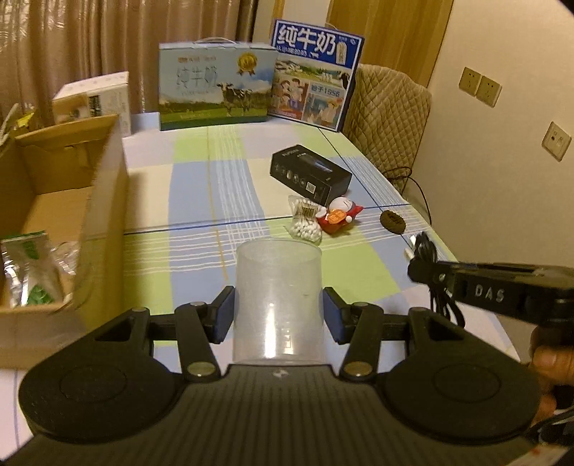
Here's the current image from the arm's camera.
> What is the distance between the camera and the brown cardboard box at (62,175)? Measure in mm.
approximately 347 mm
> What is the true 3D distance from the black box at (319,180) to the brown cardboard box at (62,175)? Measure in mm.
approximately 451 mm
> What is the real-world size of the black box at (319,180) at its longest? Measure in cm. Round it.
approximately 14 cm
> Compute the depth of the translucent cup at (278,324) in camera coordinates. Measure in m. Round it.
approximately 0.12 m
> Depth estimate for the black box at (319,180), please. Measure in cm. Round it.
approximately 42 cm
